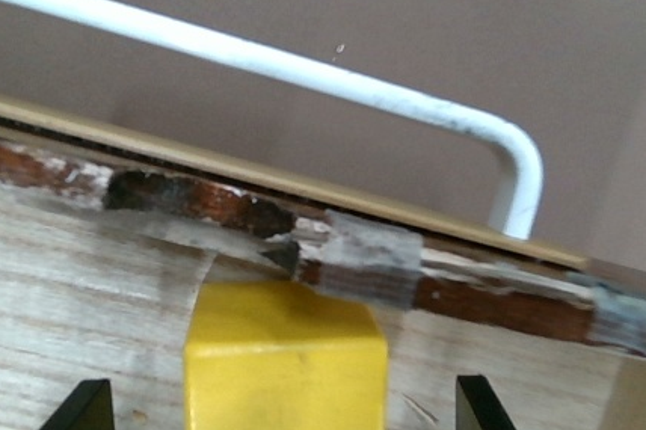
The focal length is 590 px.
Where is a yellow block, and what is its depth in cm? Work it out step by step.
Location: (284, 361)
Endpoints: (186, 405), (384, 405)
Size in the image = 384 - 186 = 198 px
Physical size ≈ 4.3 cm
Distance from the camera = focal length · physical size / size in the image = 590 · 4.3 / 198 = 12.8 cm
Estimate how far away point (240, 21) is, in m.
0.28
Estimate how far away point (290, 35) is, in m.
0.29
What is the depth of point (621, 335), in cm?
12.6
